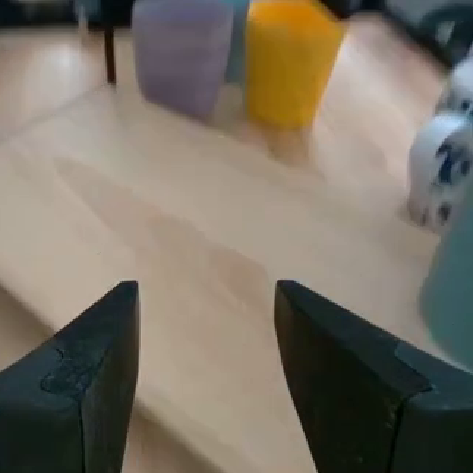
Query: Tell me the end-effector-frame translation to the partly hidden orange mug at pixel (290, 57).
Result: Right by 9.6 centimeters, then up by 4.1 centimeters, then forward by 34.0 centimeters.
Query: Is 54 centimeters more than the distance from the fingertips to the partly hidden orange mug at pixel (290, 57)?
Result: Yes.
